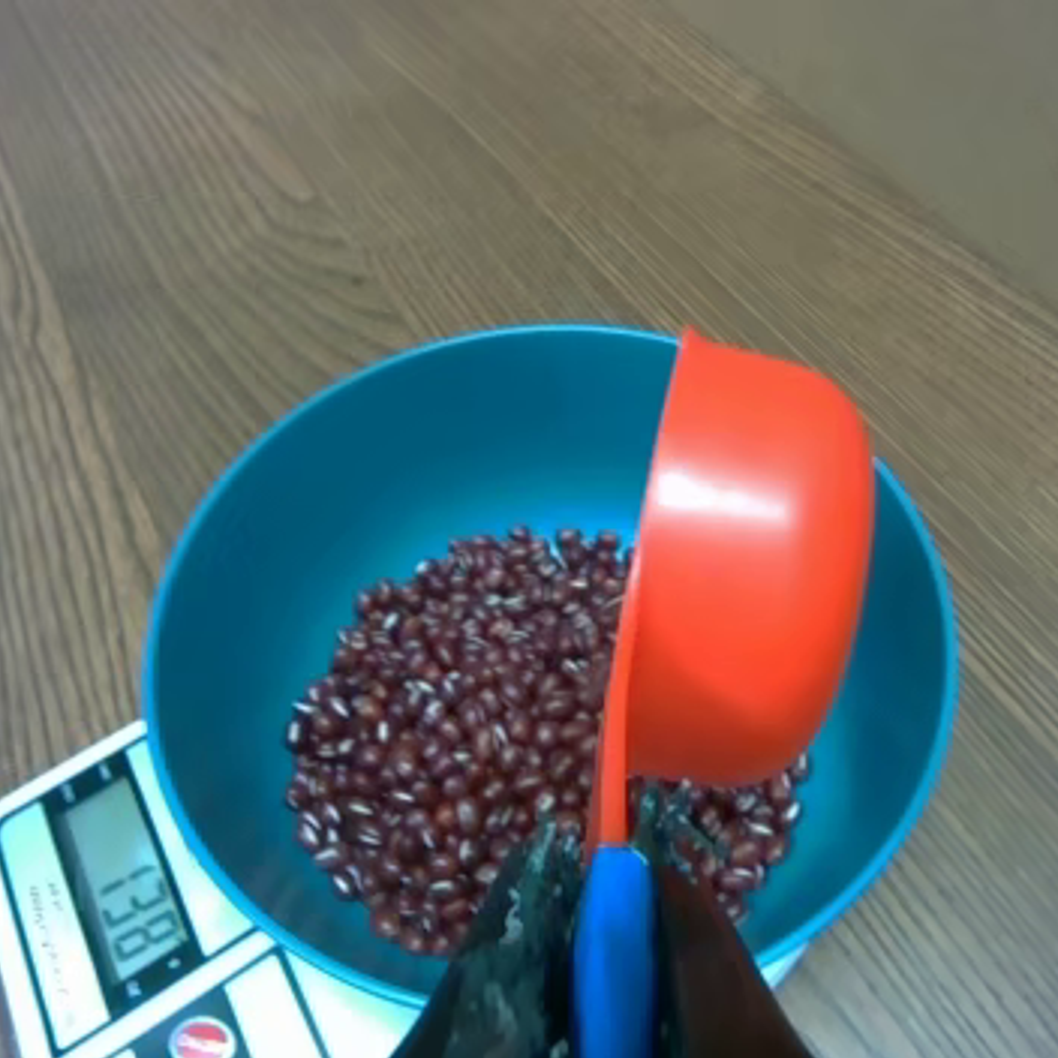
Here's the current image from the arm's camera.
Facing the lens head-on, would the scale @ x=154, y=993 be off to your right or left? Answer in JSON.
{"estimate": "right"}

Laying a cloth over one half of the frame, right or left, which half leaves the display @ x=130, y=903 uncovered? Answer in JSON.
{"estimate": "right"}

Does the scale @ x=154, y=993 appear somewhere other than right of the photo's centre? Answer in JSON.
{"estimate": "yes"}

